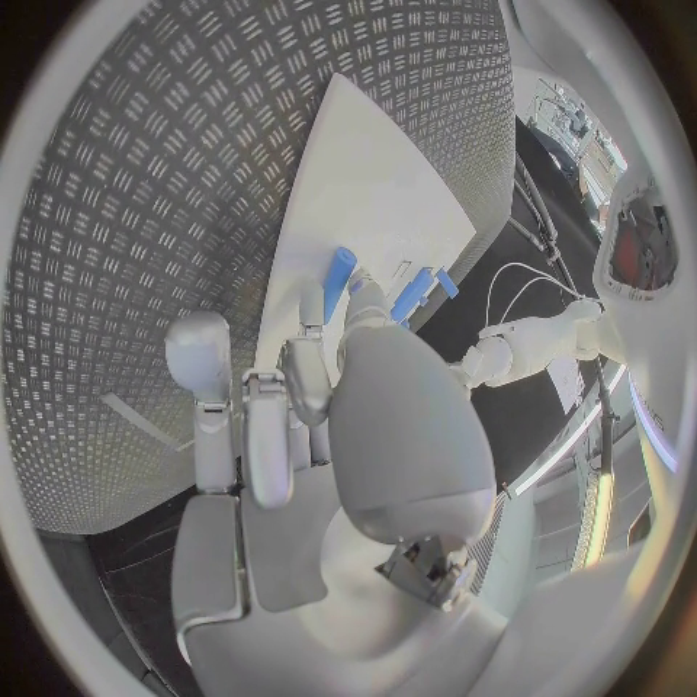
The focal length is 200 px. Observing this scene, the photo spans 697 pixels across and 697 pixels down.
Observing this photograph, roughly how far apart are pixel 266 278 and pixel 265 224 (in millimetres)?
30

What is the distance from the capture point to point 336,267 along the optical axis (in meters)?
0.121

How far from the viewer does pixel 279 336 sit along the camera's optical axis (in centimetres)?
14.7

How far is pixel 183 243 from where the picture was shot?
0.060m

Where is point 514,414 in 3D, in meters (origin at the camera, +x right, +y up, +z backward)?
(1.028, -0.320, -0.872)

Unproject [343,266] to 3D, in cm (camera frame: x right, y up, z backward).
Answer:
(0.1, 4.0, -11.8)

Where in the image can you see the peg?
(337, 273)

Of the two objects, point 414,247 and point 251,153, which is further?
point 414,247

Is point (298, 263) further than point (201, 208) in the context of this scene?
Yes

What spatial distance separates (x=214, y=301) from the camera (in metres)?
0.092

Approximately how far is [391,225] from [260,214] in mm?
98

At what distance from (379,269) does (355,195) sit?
8.0 cm

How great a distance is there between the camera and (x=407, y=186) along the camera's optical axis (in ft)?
0.371

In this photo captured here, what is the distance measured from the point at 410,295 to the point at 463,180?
0.392 ft

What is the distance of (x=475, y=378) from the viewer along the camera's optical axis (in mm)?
382

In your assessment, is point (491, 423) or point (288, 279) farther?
point (491, 423)

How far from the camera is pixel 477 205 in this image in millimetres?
219

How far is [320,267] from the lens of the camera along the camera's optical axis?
0.402 feet

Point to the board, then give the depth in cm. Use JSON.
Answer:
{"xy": [378, 174], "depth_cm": 9.3}
